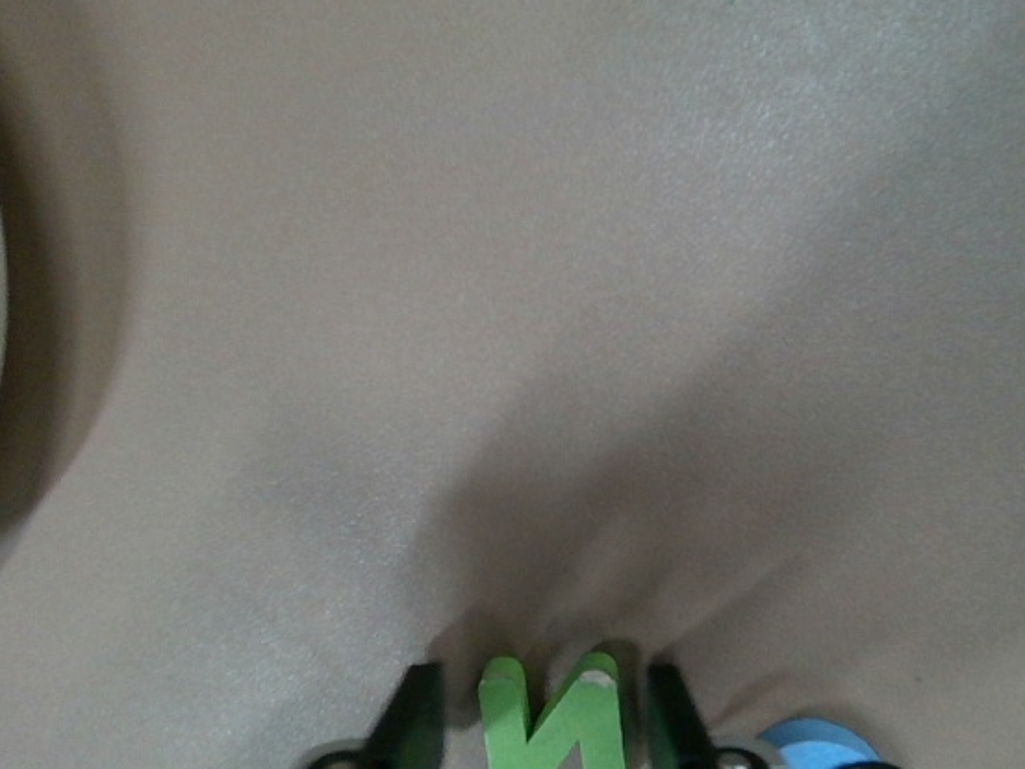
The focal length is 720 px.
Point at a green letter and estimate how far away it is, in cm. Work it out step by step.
Pixel: (525, 755)
Edges: (486, 739), (619, 728)
Span in the image = √((619 - 486)² + (739 - 728)²) = 133 px
Physical span ≈ 2.8 cm
Depth = focal length · physical span / span in the image = 720 · 2.8 / 133 = 15.2 cm
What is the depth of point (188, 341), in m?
0.151
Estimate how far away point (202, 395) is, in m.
0.153
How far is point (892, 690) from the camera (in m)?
0.148
